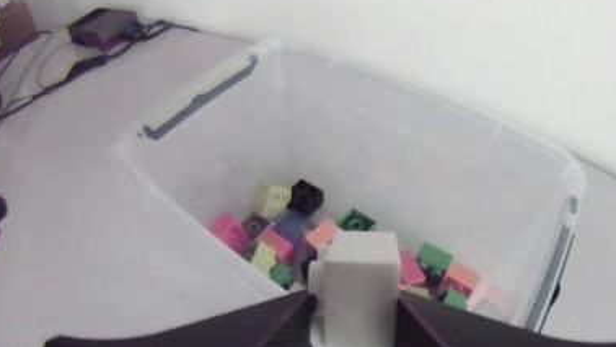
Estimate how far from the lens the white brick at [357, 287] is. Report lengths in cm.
9.2 cm
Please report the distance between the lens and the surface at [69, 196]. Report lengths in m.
0.460 m
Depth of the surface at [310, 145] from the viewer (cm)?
36.4 cm
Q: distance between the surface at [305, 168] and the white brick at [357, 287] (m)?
0.303 m
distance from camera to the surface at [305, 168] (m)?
0.392 m
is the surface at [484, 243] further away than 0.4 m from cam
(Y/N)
N
